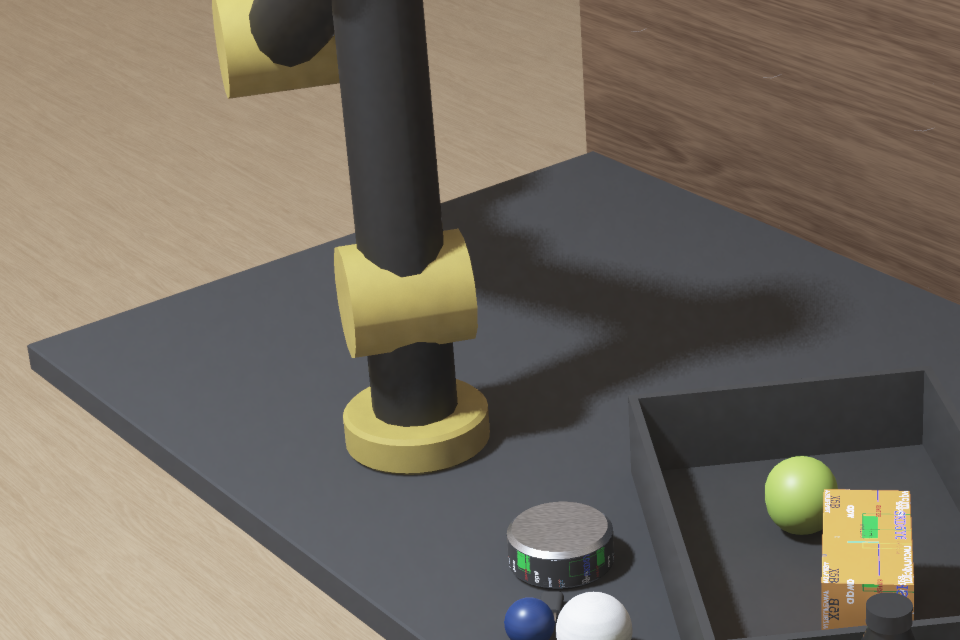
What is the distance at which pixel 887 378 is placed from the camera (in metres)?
1.90

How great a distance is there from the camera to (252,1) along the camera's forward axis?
2028mm

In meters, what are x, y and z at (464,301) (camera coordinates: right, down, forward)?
(-0.013, -0.016, 1.896)

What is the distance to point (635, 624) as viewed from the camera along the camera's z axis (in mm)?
1714

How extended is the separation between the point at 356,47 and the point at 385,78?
0.112 feet

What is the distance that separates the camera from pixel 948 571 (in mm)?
1746

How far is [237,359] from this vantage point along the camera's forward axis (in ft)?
7.11

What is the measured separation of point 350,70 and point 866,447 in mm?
548

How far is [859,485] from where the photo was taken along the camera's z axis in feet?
6.14

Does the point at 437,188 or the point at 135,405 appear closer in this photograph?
the point at 437,188

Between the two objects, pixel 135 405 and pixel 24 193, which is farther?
pixel 24 193

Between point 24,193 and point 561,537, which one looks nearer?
point 561,537

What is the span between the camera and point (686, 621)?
164.6cm

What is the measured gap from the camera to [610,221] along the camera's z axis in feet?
7.90

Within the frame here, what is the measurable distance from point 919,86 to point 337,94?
2.83 meters

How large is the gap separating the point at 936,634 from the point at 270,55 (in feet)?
2.70

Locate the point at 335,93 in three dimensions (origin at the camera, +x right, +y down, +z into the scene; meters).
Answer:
(-0.314, -0.492, 4.851)

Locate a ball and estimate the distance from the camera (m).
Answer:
[529, 620], 1.672 m
